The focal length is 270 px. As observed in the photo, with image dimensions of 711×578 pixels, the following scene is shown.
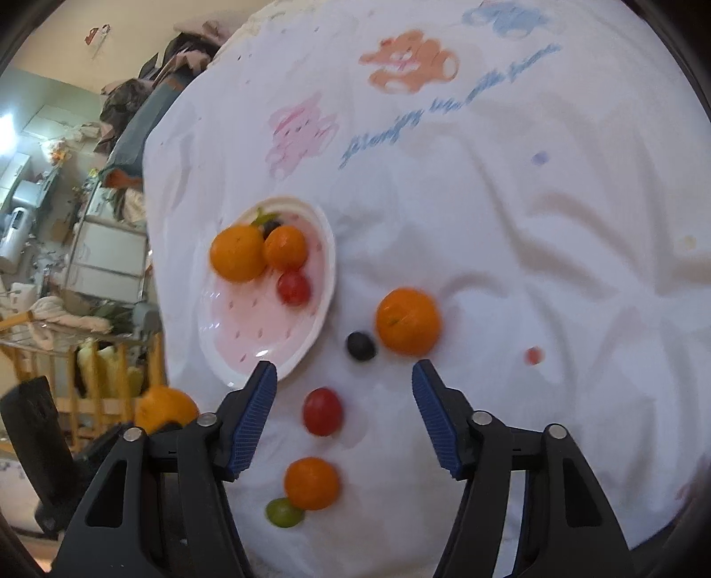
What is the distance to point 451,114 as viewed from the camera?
18.3 centimetres

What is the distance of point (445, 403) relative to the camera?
0.275ft

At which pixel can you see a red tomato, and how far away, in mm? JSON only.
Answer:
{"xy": [322, 411], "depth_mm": 189}

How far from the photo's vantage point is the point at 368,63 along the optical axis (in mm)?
248

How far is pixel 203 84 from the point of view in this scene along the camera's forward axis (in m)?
0.492

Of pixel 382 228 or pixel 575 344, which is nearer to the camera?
pixel 575 344

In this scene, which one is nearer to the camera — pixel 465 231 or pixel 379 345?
pixel 465 231

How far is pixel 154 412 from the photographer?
15.6cm

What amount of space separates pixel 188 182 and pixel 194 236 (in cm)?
14.5

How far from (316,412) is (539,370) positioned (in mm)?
155

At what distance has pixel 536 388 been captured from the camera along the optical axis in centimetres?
12.1

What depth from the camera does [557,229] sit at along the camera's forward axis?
0.130m

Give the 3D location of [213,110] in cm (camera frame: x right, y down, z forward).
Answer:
(-29.3, -41.3, 45.4)

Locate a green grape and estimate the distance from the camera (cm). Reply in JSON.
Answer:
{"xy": [283, 512], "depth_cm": 17.4}

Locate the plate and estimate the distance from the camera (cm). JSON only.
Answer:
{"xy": [249, 334], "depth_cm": 27.9}

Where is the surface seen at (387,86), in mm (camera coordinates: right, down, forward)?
(45, -222, 226)

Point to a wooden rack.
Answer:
(67, 356)

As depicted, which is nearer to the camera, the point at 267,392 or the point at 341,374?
the point at 267,392

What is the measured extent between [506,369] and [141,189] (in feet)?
2.297

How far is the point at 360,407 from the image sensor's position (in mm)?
191

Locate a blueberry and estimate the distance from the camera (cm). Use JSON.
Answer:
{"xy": [361, 346], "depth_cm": 19.4}

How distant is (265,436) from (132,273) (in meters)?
2.610

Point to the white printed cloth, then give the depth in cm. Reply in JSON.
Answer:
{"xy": [511, 222], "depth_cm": 15.0}
